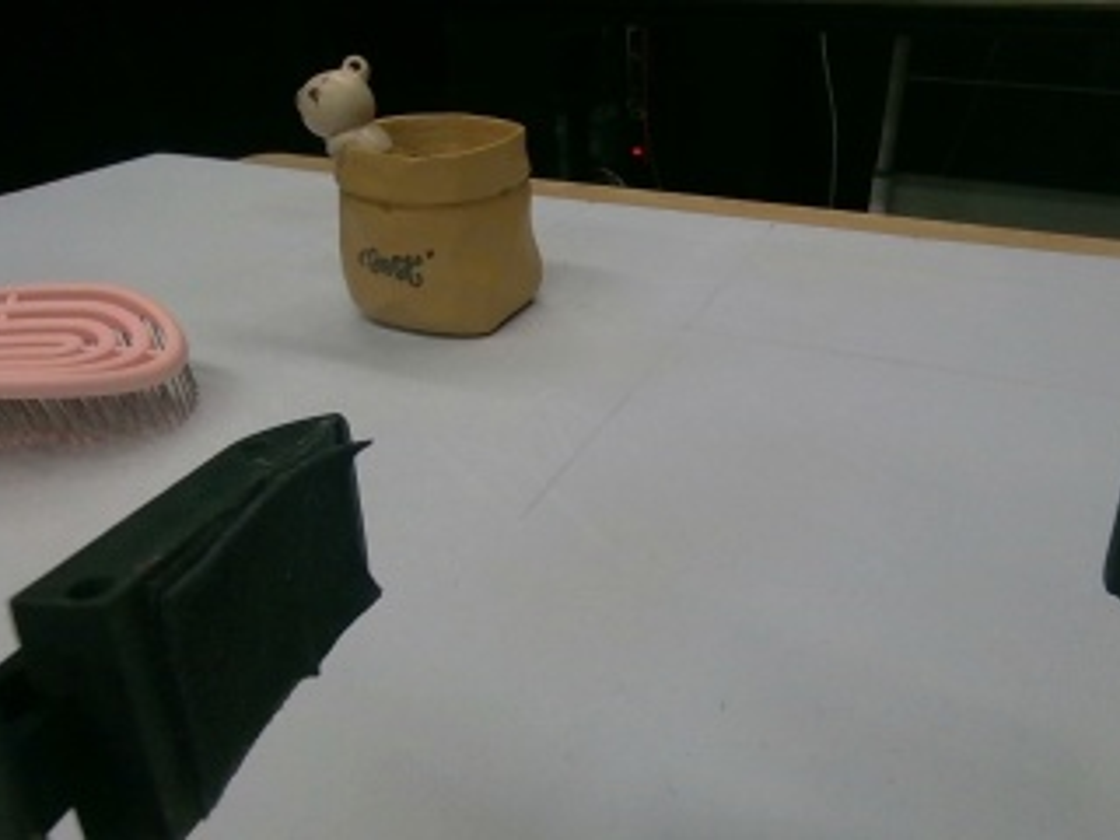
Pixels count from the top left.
Estimate the small tan pot's real width, not how big it looks in the image.
Answer:
About 0.077 m, judging by the image.
Guess how far the small tan pot is from the lens.
Answer:
It's 0.303 m away.
What's the depth to the pink plastic oval hairbrush?
Answer:
That's 0.250 m.
